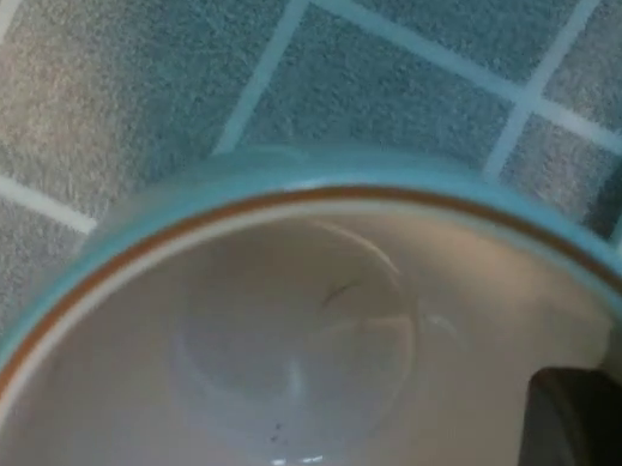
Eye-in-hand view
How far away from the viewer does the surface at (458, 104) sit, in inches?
about 6.1 inches
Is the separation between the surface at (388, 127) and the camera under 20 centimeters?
yep
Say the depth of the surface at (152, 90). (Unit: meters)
about 0.151 meters
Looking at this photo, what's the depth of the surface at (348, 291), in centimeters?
about 14.6 centimeters
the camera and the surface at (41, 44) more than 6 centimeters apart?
yep
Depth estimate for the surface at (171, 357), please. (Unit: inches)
about 5.6 inches
